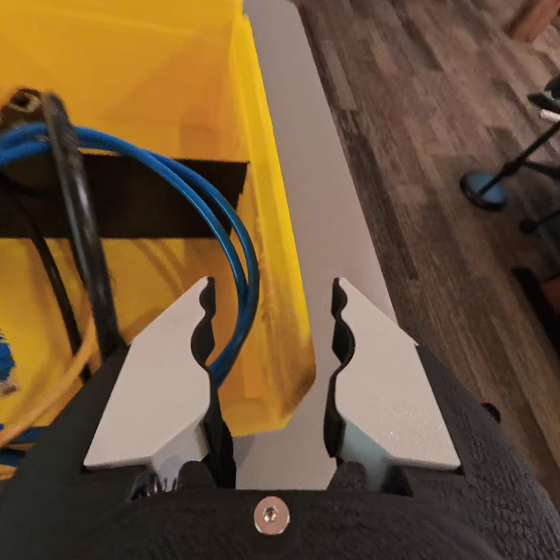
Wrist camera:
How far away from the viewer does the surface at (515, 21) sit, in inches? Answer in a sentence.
The surface at (515, 21) appears at a camera distance of 101.6 inches.
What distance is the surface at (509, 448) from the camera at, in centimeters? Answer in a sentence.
The estimated depth of the surface at (509, 448) from the camera is 6.2 centimeters.
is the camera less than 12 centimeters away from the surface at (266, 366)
Nope.
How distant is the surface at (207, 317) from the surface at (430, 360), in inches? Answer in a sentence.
In the real scene, the surface at (430, 360) and the surface at (207, 317) are separated by 2.8 inches, point to point.
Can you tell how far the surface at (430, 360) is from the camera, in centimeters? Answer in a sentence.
From the lens, the surface at (430, 360) is about 8.6 centimeters away.
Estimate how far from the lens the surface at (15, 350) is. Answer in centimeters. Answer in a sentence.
Relative to the camera, the surface at (15, 350) sits at a depth of 17.7 centimeters.
